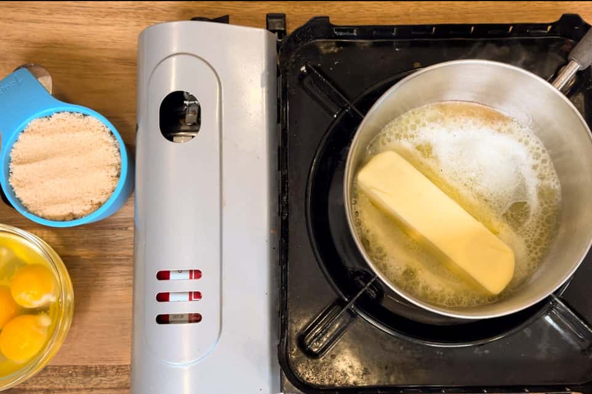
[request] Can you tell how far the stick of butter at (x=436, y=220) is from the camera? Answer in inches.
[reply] 17.0 in
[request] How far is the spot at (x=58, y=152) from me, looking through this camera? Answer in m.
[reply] 0.474 m
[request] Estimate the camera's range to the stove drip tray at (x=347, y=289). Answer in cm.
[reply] 46.3 cm
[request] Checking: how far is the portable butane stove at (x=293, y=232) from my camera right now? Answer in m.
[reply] 0.465 m
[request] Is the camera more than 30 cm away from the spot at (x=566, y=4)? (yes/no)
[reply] Yes
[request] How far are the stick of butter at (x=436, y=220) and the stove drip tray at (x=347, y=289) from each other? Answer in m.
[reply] 0.081 m
